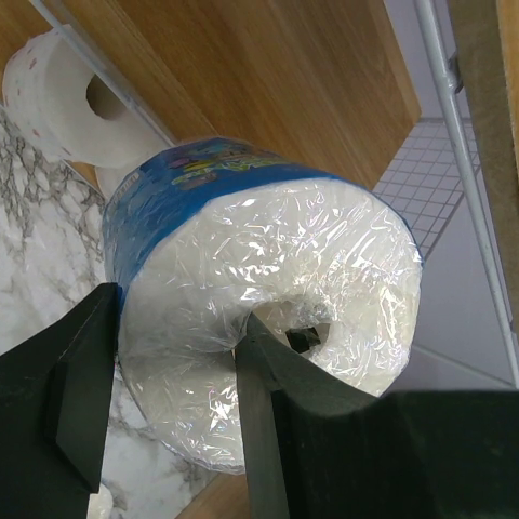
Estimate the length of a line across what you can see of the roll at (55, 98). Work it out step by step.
True size: about 13.4 cm
Opposite edges: (15, 54), (118, 167)
Size in the image = sqrt((118 - 15)^2 + (167 - 54)^2) = 153 px
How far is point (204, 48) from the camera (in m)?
0.23
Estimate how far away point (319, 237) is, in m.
0.13
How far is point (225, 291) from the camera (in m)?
0.13
